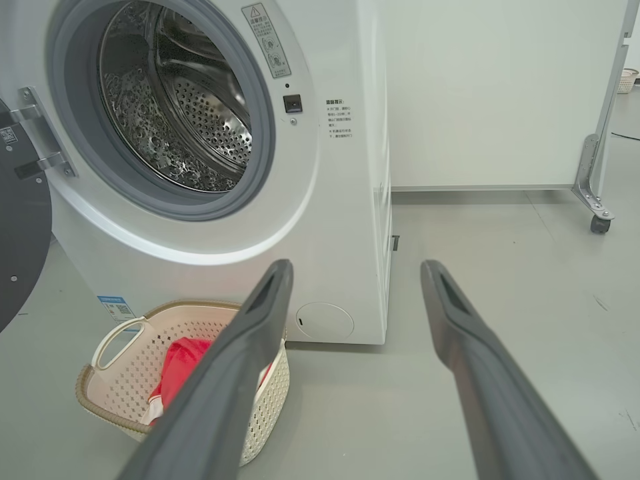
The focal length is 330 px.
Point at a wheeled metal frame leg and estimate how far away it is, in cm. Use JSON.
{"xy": [600, 224], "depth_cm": 85.8}
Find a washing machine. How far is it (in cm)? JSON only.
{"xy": [159, 131], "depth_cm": 74.8}
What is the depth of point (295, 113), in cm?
41.2
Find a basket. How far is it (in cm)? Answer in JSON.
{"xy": [114, 387], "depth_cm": 51.3}
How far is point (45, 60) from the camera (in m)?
0.416
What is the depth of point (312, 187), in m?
0.450
